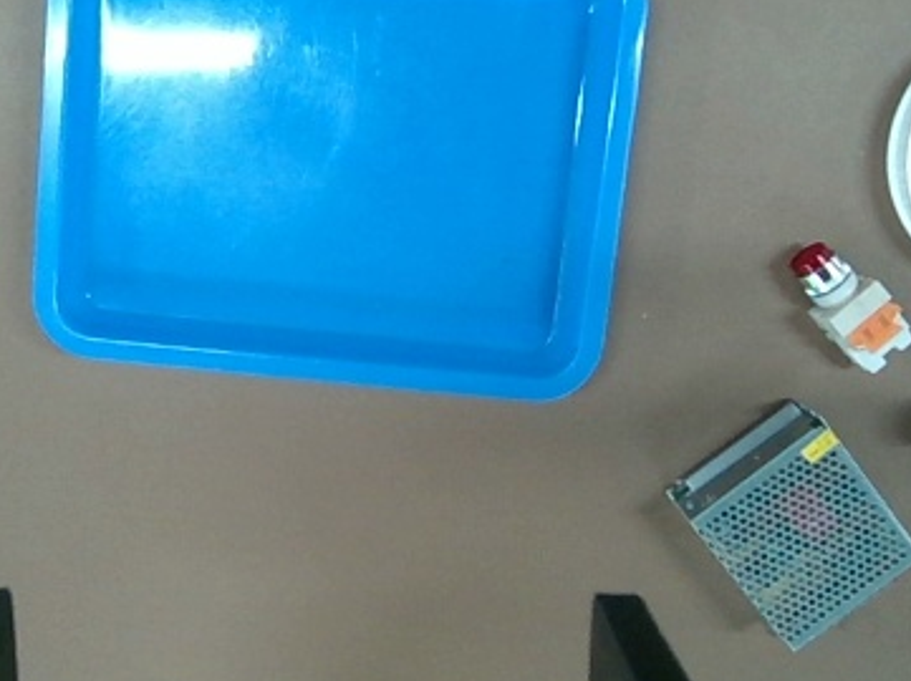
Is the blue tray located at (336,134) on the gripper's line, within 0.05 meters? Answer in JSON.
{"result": false}

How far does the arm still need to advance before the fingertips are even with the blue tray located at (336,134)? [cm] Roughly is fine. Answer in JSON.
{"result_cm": 43}

